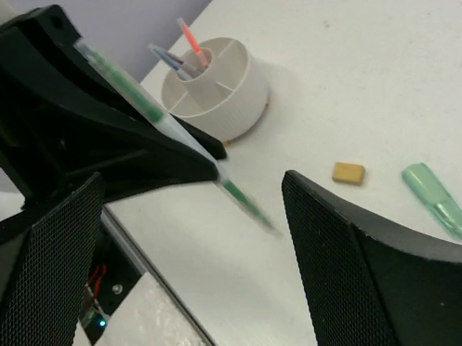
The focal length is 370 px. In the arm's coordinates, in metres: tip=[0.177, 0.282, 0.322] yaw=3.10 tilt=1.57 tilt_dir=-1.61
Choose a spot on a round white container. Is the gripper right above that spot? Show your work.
Round white container: at (222, 101)
Going straight down, the gripper lands at: (359, 319)
Offset right in the picture ≈ -0.100 m
Offset up in the picture ≈ 0.285 m
Picture right, in the arm's axes = (cos(yaw), sin(yaw)) = (cos(3.10), sin(3.10)) = (-0.999, 0.042)
Picture up, in the arm's axes = (-sin(yaw), cos(yaw)) = (-0.042, -0.999)
Move = offset right × picture right + offset up × picture up = -0.100 × (-0.999, 0.042) + 0.285 × (-0.042, -0.999) = (0.088, -0.289) m
New position = tip + move = (0.177, 0.282) + (0.088, -0.289) = (0.265, -0.007) m
Distance to move = √(0.088² + (-0.289)²) = 0.302 m
Lined up (within 0.02 m)? 0.302 ≥ 0.02, so no
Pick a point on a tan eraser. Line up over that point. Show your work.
Tan eraser: at (347, 173)
Going straight down, the gripper lands at: (359, 319)
Offset right in the picture ≈ 0.029 m (as if seen from straight overhead; perspective puts the point's pixel left of the landing spot)
Offset up in the picture ≈ 0.152 m
Picture right, in the arm's axes = (cos(yaw), sin(yaw)) = (cos(3.10), sin(3.10)) = (-0.999, 0.042)
Picture up, in the arm's axes = (-sin(yaw), cos(yaw)) = (-0.042, -0.999)
Move = offset right × picture right + offset up × picture up = 0.029 × (-0.999, 0.042) + 0.152 × (-0.042, -0.999) = (-0.035, -0.151) m
New position = tip + move = (0.177, 0.282) + (-0.035, -0.151) = (0.142, 0.131) m
Distance to move = √((-0.035)² + (-0.151)²) = 0.155 m
Lined up to begin with (within 0.02 m)? 0.155 ≥ 0.02, so no
